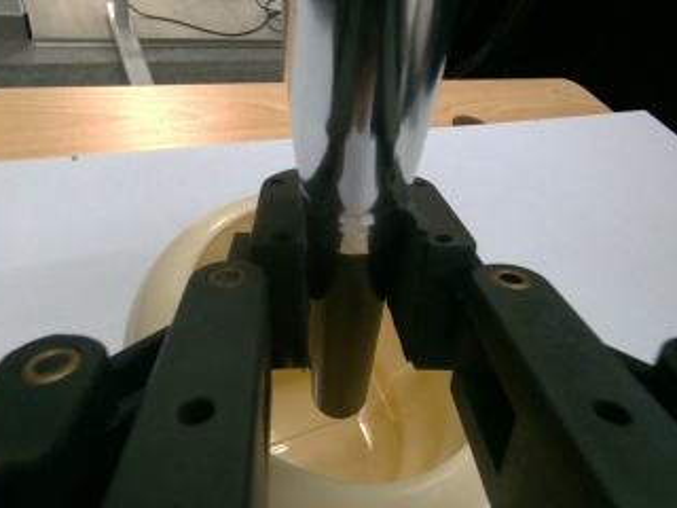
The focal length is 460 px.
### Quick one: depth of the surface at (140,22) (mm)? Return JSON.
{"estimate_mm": 1608}

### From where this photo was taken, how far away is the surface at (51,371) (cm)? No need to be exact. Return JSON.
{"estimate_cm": 6}

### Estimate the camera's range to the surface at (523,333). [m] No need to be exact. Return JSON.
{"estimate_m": 0.07}

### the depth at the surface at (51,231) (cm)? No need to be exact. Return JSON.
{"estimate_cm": 21}

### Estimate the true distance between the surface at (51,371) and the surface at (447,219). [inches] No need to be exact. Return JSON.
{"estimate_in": 3}

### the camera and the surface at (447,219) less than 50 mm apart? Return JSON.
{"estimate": false}

